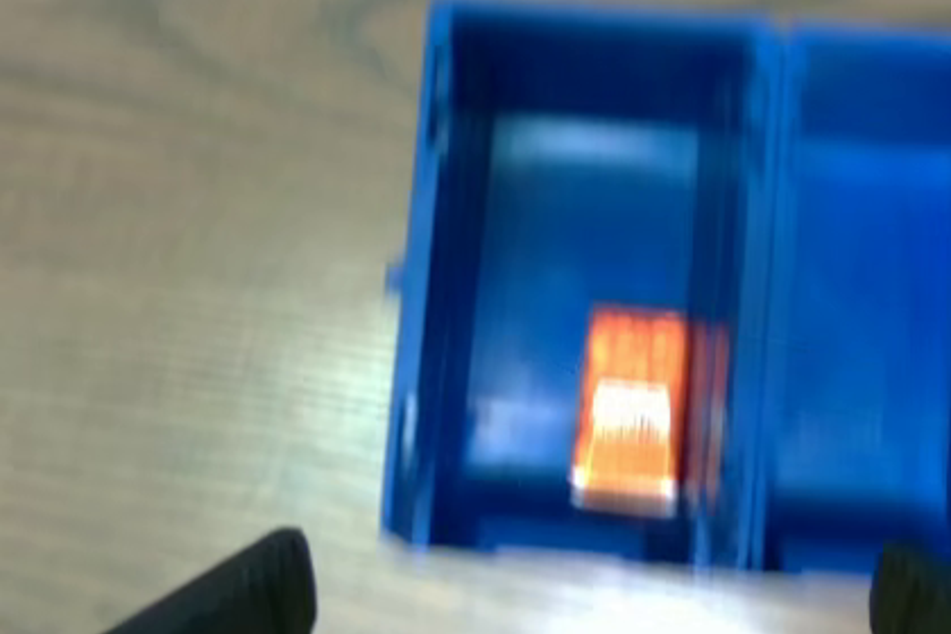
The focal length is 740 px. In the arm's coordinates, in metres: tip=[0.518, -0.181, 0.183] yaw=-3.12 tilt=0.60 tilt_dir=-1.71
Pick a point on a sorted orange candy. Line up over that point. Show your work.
Sorted orange candy: at (637, 410)
Spot straight below the gripper: (556, 464)
Error right in the image ≈ 0.027 m
Error up in the image ≈ 0.021 m
Image right, in the arm's axes = (cos(yaw), sin(yaw)) = (cos(-3.12), sin(-3.12)) = (-1.000, -0.022)
Image up, in the arm's axes = (-sin(yaw), cos(yaw)) = (0.022, -1.000)
Move = error right × image right + error up × image up = 0.027 × (-1.000, -0.022) + 0.021 × (0.022, -1.000) = (-0.027, -0.022) m
New position = tip + move = (0.518, -0.181) + (-0.027, -0.022) = (0.491, -0.203) m
Distance to move = √((-0.027)² + (-0.022)²) = 0.035 m
Lined up before moving (within 0.02 m)? 0.035 ≥ 0.02, so no
